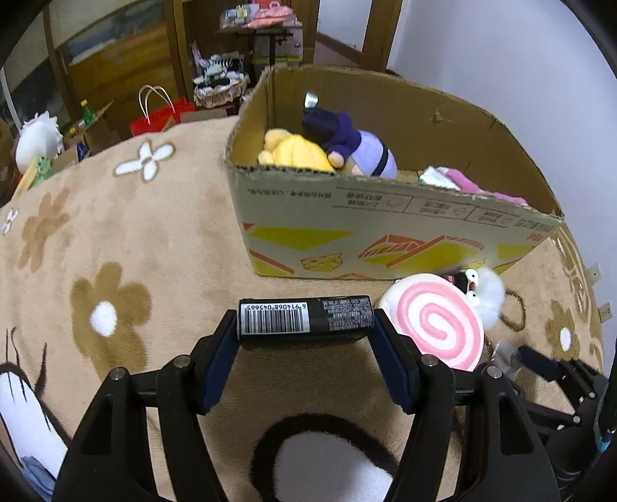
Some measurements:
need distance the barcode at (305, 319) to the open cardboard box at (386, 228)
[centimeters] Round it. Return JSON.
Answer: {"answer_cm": 6}
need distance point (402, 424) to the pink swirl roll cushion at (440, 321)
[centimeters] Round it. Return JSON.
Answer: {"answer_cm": 9}
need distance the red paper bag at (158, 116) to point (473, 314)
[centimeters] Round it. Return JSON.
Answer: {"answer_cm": 88}
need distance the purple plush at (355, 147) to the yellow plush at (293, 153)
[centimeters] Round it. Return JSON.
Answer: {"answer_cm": 5}
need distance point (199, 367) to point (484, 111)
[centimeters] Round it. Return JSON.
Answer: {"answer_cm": 31}
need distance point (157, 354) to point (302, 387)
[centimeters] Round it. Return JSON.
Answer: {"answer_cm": 11}
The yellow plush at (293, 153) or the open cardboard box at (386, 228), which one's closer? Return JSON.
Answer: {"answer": "open cardboard box"}
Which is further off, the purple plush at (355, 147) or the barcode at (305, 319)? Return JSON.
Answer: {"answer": "purple plush"}
